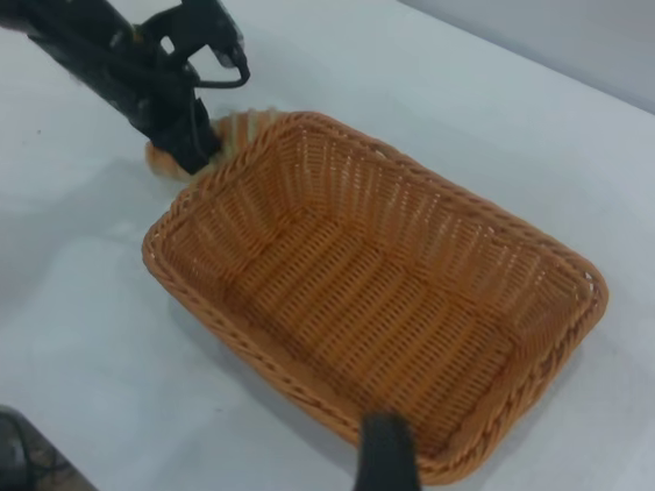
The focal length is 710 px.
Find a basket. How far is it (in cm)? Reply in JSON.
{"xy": [376, 280], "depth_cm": 57.9}
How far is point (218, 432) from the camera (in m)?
0.545
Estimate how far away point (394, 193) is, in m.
0.560
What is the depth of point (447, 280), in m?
0.562
